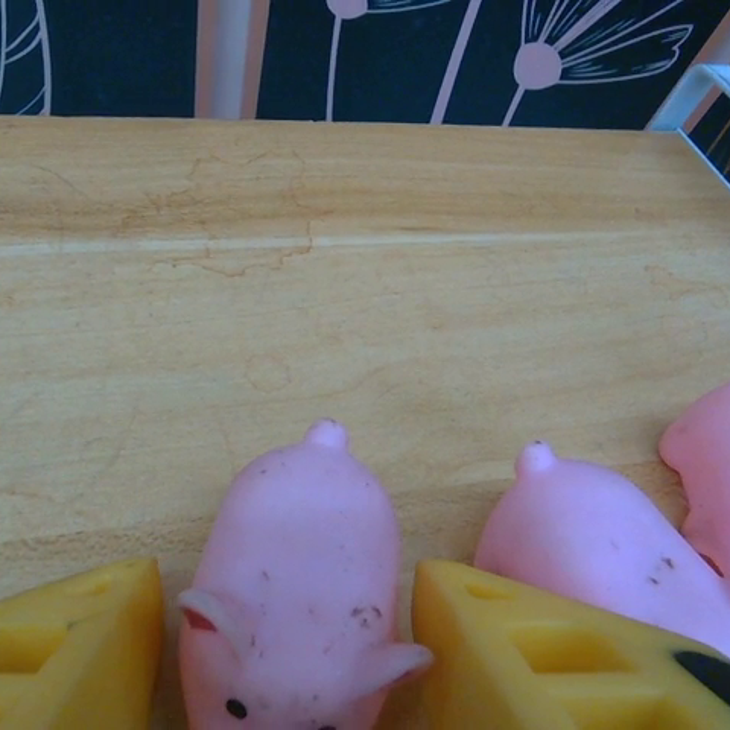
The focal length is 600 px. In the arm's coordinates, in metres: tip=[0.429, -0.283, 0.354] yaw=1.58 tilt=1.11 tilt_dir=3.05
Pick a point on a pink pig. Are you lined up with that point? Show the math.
Pink pig: pixel (289, 645)
Spot straight below the gripper: (287, 587)
Offset right in the picture: about -0.003 m
Offset up in the picture: about -0.012 m
Picture right, in the arm's axes = (cos(yaw), sin(yaw)) = (cos(1.58), sin(1.58)) = (-0.009, 1.000)
Picture up, in the arm's axes = (-sin(yaw), cos(yaw)) = (-1.000, -0.009)
Move = offset right * picture right + offset up * picture up = -0.003 * (-0.009, 1.000) + (-0.012) * (-1.000, -0.009) = (0.012, -0.003) m
Target = tip + move = (0.429, -0.283) + (0.012, -0.003) = (0.441, -0.286) m
Distance to move = sqrt(0.012^2 + (-0.003)^2) = 0.012 m
Lined up (within 0.02 m)? 0.012 < 0.02, so yes
